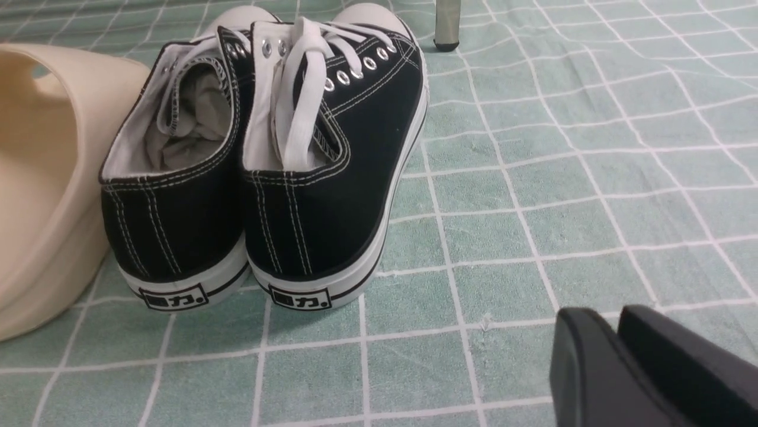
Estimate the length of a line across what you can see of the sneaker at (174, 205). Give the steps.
True size: about 13.9 cm
Edge pixels: (171, 311), (179, 42)
Size in the image = sqrt((179 - 171)^2 + (311 - 42)^2) = 269 px
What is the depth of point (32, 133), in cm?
33.5
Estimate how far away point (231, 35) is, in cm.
26.8
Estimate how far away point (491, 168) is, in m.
0.346
